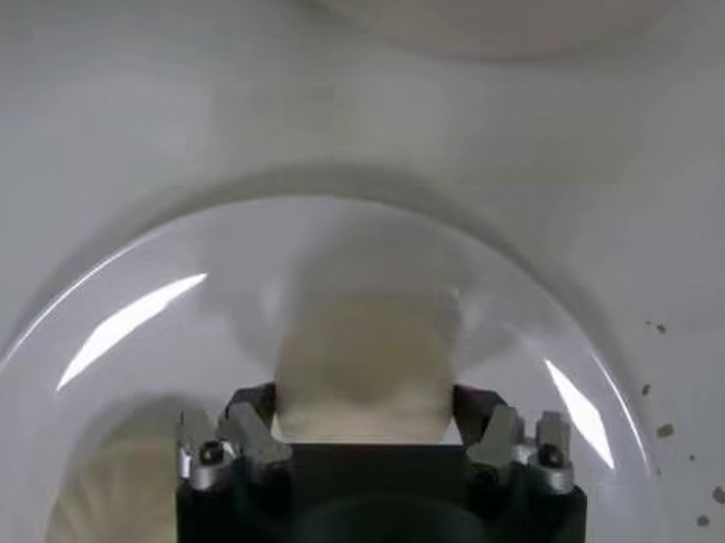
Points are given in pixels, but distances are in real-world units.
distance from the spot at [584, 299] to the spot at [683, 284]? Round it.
5 cm.
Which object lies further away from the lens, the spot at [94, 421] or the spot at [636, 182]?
The spot at [636, 182].
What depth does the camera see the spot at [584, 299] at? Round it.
26 cm.
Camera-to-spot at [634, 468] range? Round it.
24 cm.
